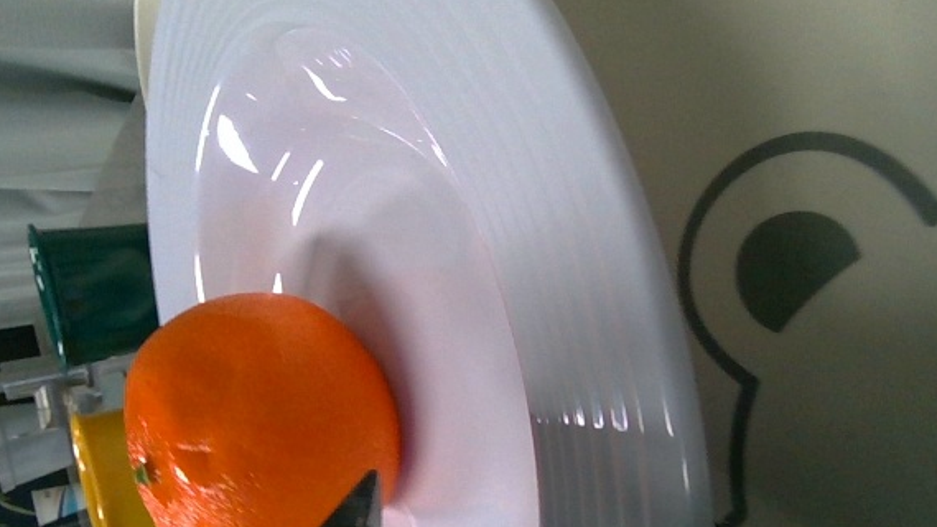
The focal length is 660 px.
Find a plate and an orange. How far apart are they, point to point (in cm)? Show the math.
Plate: at (384, 142), depth ≈ 14.2 cm
Orange: at (261, 410), depth ≈ 14.6 cm
Gap in the image plane ≈ 6.5 cm
Depth gap = 14.6 - 14.2 = 0.4 cm
Distance = sqrt(gap in the image plane^2 + depth gap^2) = sqrt(6.5^2 + 0.4^2) = 6.5 cm
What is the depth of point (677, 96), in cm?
9.2
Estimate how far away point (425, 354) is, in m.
0.153
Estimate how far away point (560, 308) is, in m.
0.080
